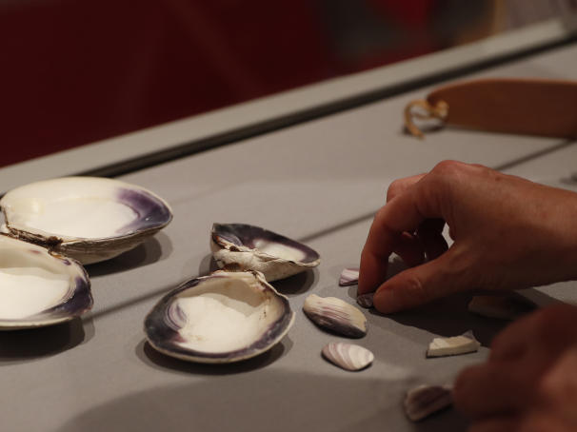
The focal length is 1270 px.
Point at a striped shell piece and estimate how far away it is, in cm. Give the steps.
Location: (335, 316)
Opposite edges: (305, 302), (367, 330)
Apparent span = √((367 - 305)² + (330 - 302)²) = 68 px
Real span ≈ 3.5 cm
Depth = focal length × real span / apparent span = 1270 × 3.5 / 68 = 65.4 cm
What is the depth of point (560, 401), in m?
0.515
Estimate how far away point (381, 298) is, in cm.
66.0
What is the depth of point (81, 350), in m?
0.634
